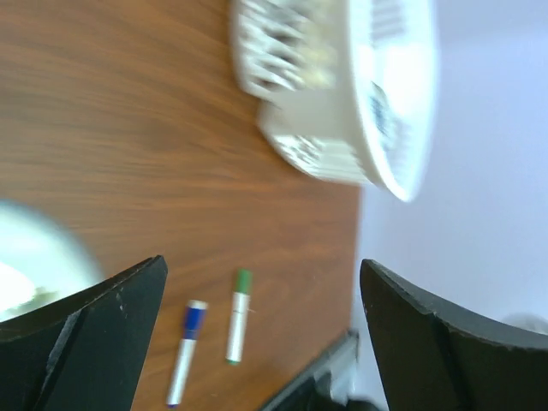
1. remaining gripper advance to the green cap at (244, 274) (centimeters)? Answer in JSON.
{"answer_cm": 14.8}
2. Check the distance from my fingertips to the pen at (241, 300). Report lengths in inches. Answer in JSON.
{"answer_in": 11.9}
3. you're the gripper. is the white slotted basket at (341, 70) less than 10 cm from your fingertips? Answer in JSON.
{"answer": false}
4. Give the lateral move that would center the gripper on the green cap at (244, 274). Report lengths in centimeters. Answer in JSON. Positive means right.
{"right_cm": -3.7}
